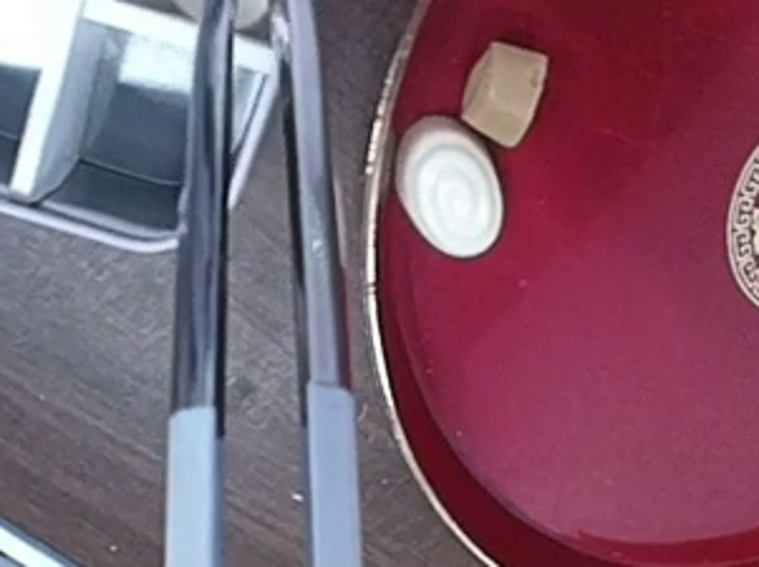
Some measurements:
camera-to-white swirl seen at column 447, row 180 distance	22 centimetres.
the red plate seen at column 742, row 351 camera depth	25 centimetres.
